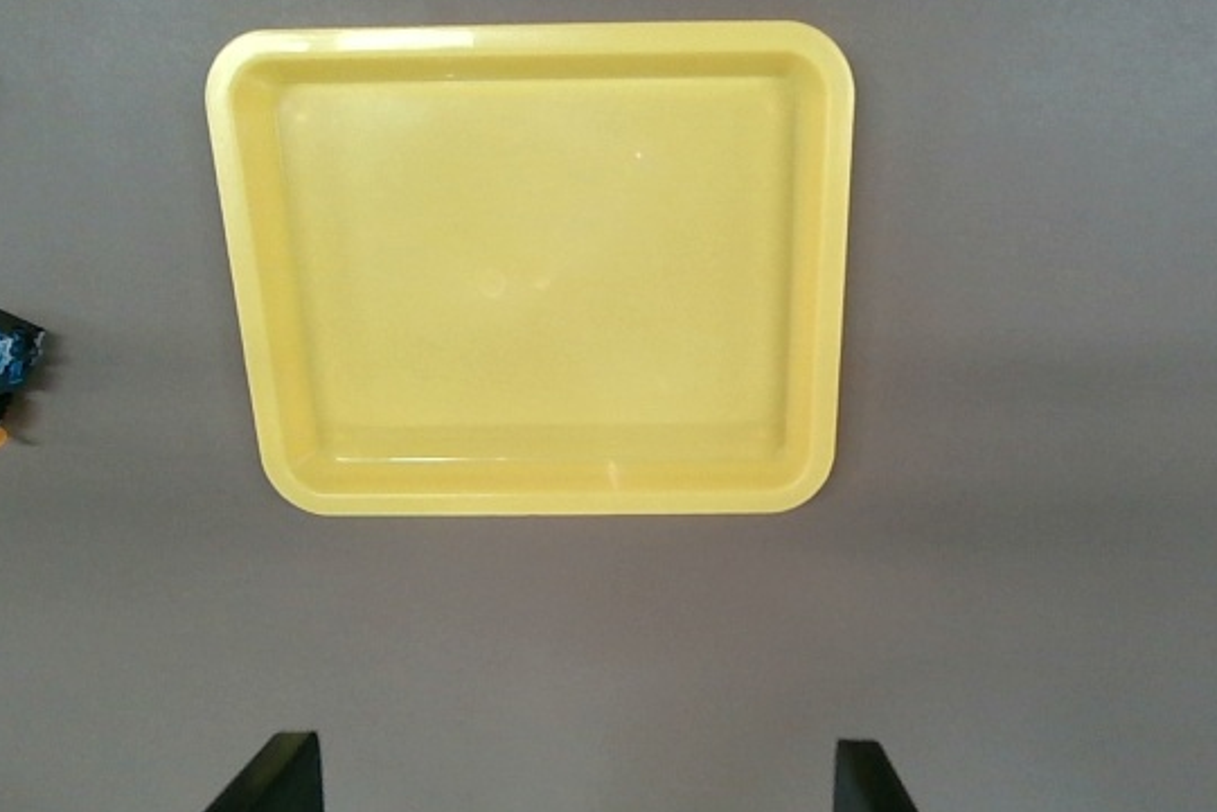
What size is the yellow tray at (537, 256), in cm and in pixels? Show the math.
Real size ≈ 33.4 cm
Edges: (232, 272), (841, 265)
Size in pixels = √((841 - 232)² + (272 - 265)²) = 609 px
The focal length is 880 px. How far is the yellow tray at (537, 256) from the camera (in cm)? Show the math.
Distance from the camera = focal length × real size / size in pixels = 880 × 33.4 / 609 = 48.3 cm
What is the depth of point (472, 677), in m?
0.582
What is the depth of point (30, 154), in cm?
48.4
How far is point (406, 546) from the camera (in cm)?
55.3
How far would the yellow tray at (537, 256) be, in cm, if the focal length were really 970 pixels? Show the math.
Distance from the camera = focal length × real size / size in pixels = 970 × 33.4 / 609 = 53.2 cm
